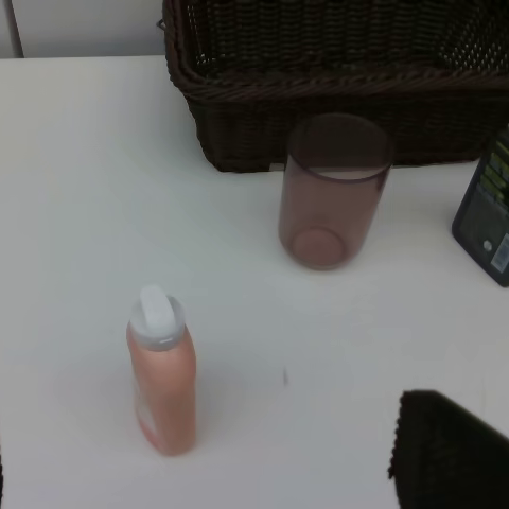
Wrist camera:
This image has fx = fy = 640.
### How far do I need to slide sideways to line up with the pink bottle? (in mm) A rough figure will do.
Left 13 millimetres

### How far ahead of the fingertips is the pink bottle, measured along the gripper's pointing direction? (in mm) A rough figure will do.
Roughly 169 millimetres

